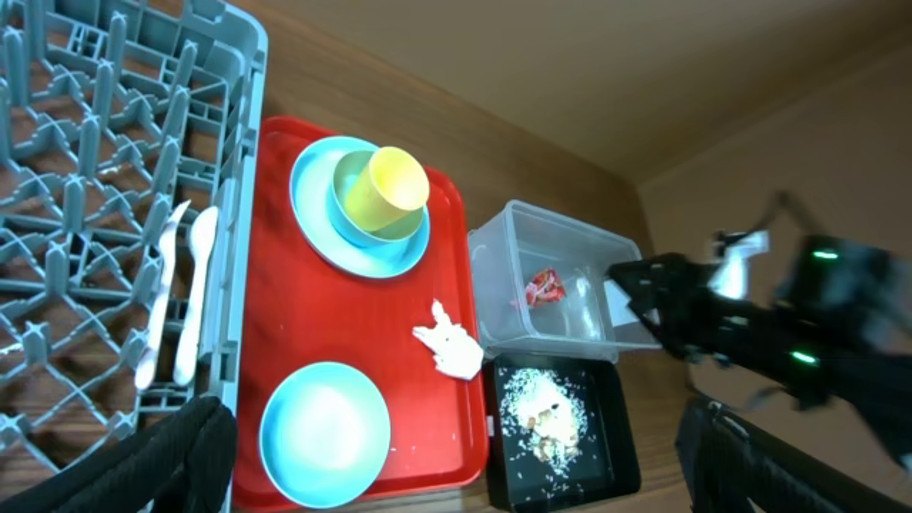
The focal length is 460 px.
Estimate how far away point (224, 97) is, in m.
0.488
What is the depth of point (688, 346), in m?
0.445
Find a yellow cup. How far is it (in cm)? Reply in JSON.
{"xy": [391, 190], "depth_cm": 48.5}
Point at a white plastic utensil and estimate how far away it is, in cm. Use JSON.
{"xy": [207, 221], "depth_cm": 40.2}
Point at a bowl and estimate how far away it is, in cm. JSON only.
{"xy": [324, 426], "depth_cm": 42.6}
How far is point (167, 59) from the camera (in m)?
0.460
